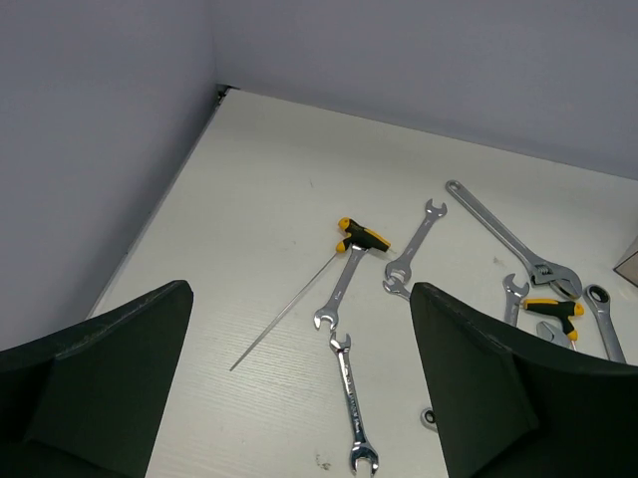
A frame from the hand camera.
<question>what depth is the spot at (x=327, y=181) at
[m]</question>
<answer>0.597 metres.</answer>
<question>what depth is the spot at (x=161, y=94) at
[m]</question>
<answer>0.535 metres.</answer>
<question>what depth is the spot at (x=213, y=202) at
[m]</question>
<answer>0.551 metres.</answer>
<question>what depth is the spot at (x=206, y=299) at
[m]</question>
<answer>0.464 metres.</answer>
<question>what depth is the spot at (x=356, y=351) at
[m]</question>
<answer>0.446 metres.</answer>
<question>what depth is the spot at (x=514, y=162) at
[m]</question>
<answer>0.670 metres.</answer>
